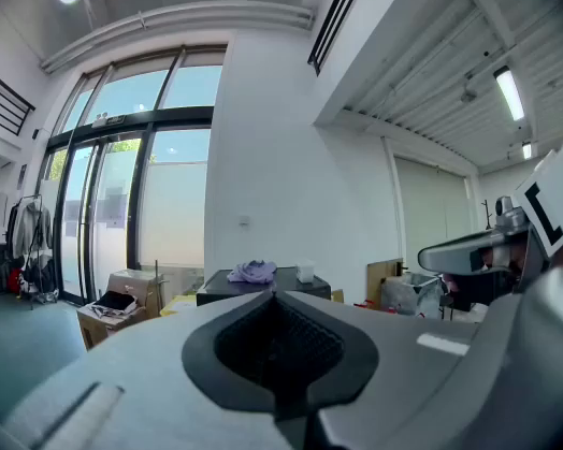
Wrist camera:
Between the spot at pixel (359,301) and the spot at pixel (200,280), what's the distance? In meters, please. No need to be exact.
1.7 m

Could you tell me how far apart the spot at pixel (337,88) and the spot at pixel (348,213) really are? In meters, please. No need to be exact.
1.3 m

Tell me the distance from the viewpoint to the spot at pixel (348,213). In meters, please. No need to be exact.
1.7 m

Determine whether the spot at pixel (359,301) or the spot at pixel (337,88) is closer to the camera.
the spot at pixel (337,88)

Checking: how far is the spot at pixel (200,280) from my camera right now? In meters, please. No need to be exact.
1.6 m

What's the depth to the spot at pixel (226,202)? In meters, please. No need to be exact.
1.4 m

